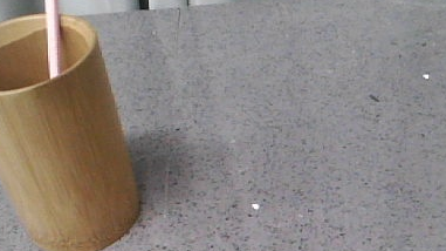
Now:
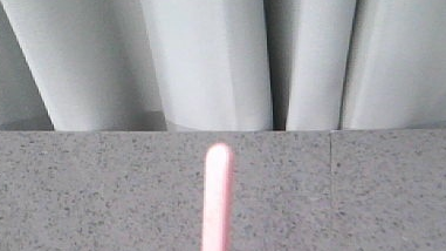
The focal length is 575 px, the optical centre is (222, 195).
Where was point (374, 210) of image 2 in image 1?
[207, 41]
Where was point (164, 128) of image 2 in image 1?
hidden
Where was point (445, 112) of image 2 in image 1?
out of view
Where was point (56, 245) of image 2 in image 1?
out of view
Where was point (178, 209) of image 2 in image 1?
hidden
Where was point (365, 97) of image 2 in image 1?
out of view
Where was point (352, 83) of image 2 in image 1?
out of view
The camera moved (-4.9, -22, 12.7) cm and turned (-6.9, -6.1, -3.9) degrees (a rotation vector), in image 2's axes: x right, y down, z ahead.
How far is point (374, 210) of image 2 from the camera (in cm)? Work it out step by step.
In image 1: (207, 41)
Lens distortion: small
Without the rotation = (207, 41) rotated by (6.9, 6.1, 3.9) degrees = (282, -35)
Disparity in y = -35 - 210 = -245 px
Pixels from centre = -35 - 195 = -230 px
Depth = (focal length * move down - pixels from centre * move ahead) / disparity = (575 * (-22) - (-230) * 12.7) / (-245) = (-12650 - (-2921)) / (-245) = -9729 / (-245) = 39.7 cm
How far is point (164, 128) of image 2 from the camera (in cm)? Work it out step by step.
In image 1: hidden, so can't triangulate
Estimated depth ~ 51.9 cm
